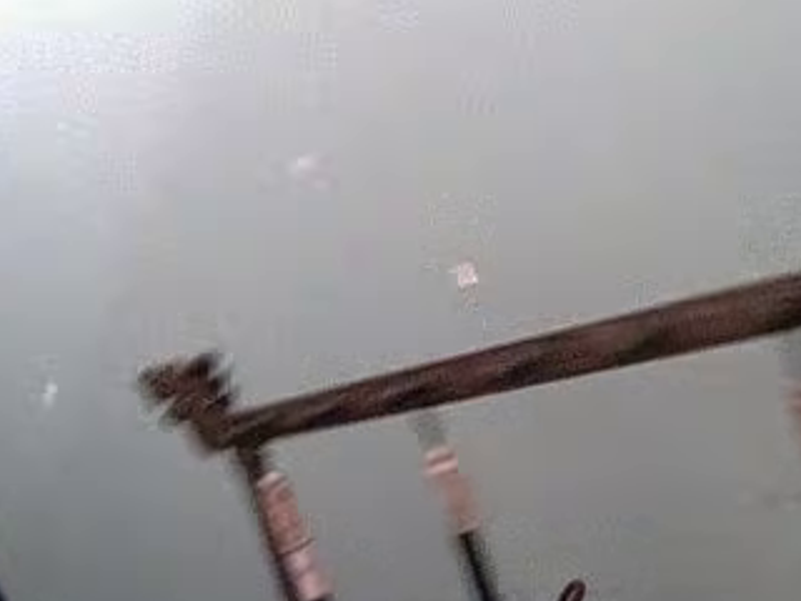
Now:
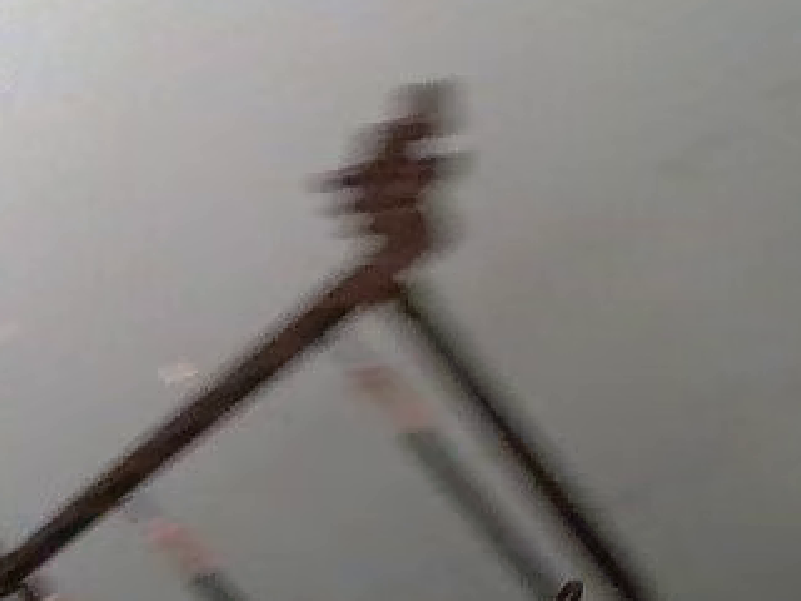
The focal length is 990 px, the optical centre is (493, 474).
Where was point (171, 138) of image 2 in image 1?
[580, 22]
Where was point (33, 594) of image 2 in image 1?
[261, 467]
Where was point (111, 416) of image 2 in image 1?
[374, 292]
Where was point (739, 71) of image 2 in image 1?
out of view
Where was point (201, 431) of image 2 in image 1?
[549, 375]
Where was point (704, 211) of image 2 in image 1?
out of view
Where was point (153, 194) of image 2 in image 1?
[531, 75]
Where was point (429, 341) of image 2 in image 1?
out of view
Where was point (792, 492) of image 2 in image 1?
out of view
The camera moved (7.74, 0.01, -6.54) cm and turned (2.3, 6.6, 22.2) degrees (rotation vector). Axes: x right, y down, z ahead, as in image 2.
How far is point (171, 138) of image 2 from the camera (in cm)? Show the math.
Same point in image 1: (580, 22)
Lens distortion: small
Without the rotation = (580, 22) rotated by (-2.3, -6.6, -22.2) degrees = (300, 88)
Disparity in x = 300 - 171 = 129 px
Pixels from centre = 300 - 493 = -193 px
Depth = (focal length × move right - pixels from centre × move ahead) / disparity = (990 × 7.74 - (-193) × (-6.54)) / 129 = (7662.6 - 1262.22) / 129 = 6400.38 / 129 = 49.6 cm
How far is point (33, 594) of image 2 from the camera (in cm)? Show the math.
Same point in image 1: (261, 467)
Lens distortion: small
Without the rotation = (261, 467) rotated by (-2.3, -6.6, -22.2) degrees = (162, 620)
Disparity in x = 162 - 33 = 129 px
Pixels from centre = 162 - 493 = -331 px
Depth = (focal length × move right - pixels from centre × move ahead) / disparity = (990 × 7.74 - (-331) × (-6.54)) / 129 = (7662.6 - 2164.74) / 129 = 5497.86 / 129 = 42.6 cm
